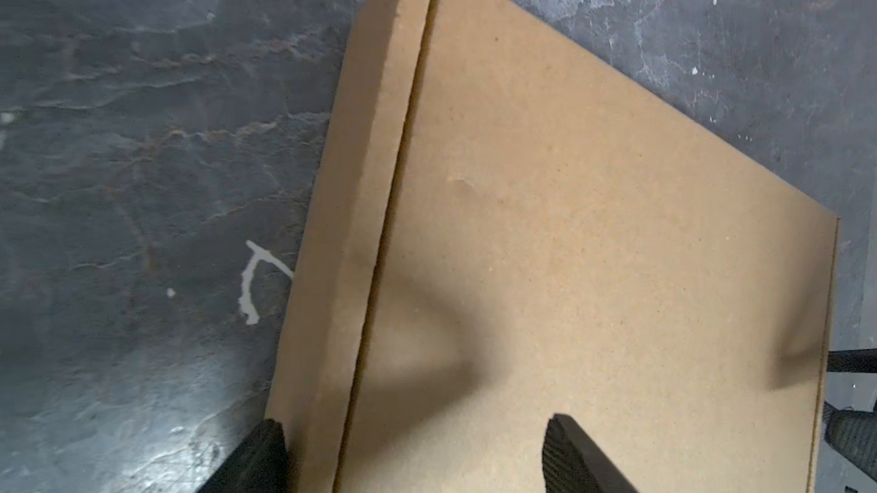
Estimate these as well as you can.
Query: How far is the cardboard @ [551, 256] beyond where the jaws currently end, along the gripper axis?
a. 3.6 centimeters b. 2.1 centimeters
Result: a
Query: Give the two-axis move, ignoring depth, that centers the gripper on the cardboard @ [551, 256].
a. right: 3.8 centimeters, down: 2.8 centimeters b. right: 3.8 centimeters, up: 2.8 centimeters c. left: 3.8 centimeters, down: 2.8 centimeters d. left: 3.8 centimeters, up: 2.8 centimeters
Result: b
